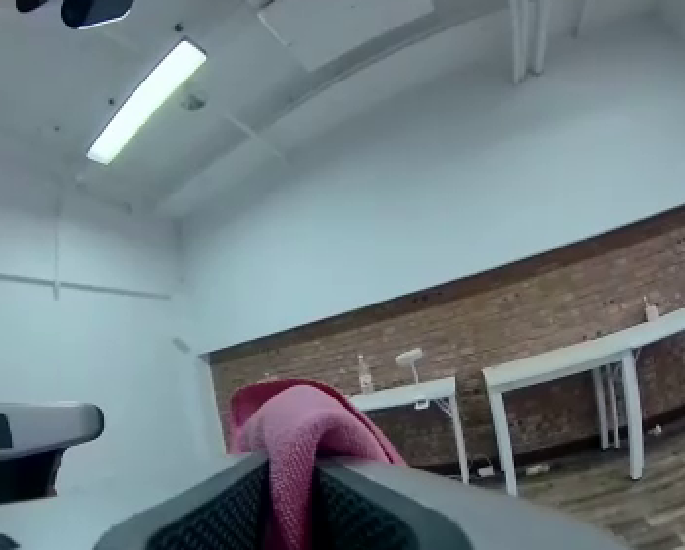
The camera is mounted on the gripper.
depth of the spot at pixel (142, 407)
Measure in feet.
Roughly 7.2 feet.
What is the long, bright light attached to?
The ceiling
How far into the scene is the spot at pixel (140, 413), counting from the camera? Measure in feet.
Roughly 7.1 feet.
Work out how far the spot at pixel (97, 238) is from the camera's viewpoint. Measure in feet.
Roughly 7.6 feet.
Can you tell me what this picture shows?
A gripper holds a piece of pink fabric in a room with white tables along a wall that is brick below and white above.
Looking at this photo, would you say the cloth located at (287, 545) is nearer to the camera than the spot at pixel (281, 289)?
Yes.
